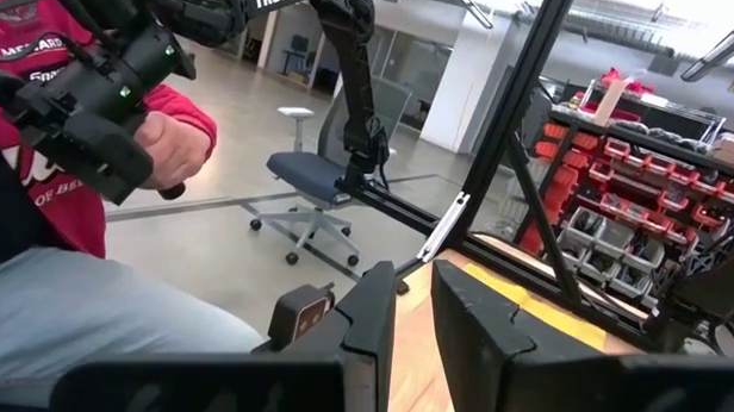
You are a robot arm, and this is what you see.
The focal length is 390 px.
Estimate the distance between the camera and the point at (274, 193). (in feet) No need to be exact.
9 feet
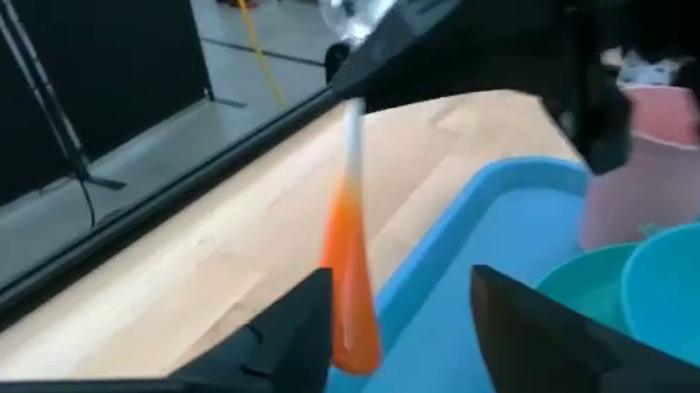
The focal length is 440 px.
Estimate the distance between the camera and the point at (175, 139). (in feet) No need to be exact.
7 feet
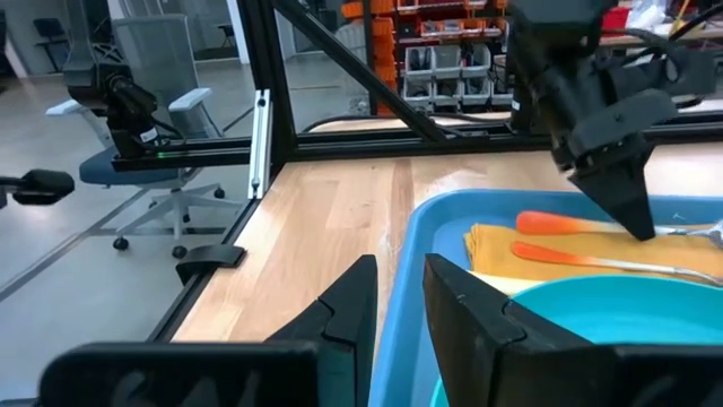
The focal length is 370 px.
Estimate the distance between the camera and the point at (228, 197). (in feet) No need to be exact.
7 feet
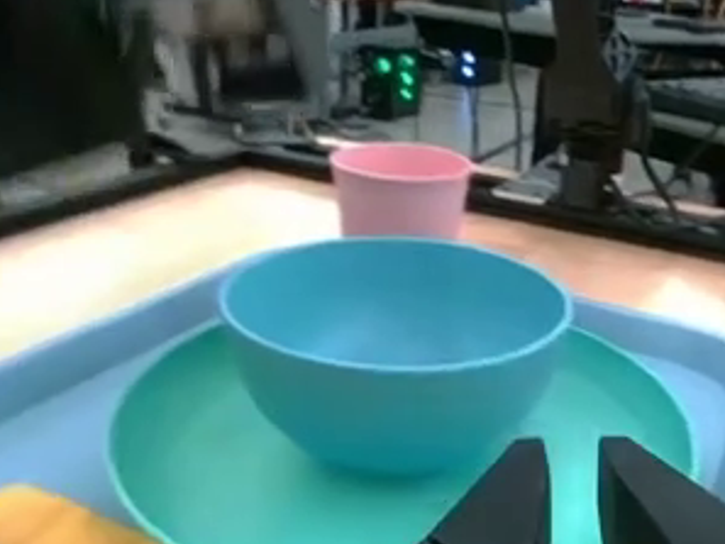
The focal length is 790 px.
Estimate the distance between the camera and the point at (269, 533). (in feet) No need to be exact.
1 foot
